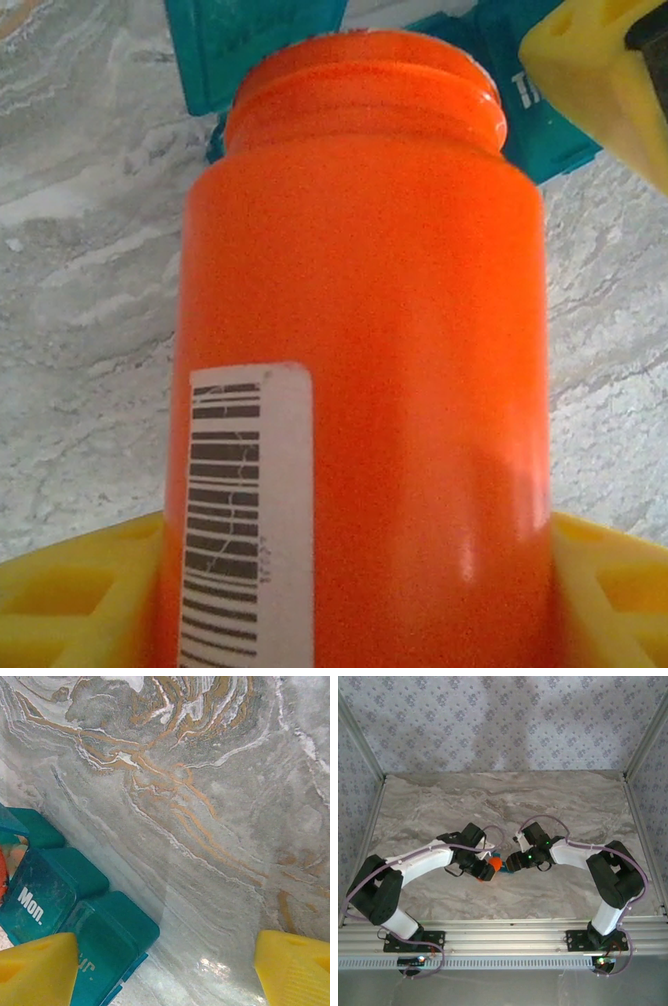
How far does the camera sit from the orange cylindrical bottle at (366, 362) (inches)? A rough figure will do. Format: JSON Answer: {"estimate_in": 2}
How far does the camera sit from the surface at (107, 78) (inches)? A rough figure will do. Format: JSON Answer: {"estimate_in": 4}
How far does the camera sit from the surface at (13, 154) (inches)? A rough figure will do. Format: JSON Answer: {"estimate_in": 4}
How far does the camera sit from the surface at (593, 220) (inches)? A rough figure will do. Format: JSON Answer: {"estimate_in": 6}
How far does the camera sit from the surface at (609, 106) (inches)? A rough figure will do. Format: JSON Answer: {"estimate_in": 3}
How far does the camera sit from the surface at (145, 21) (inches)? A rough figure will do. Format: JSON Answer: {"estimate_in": 4}
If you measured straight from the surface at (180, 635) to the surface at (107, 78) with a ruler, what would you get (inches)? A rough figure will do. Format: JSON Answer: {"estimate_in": 4}
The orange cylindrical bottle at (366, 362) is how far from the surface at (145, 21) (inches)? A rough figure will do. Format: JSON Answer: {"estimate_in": 4}
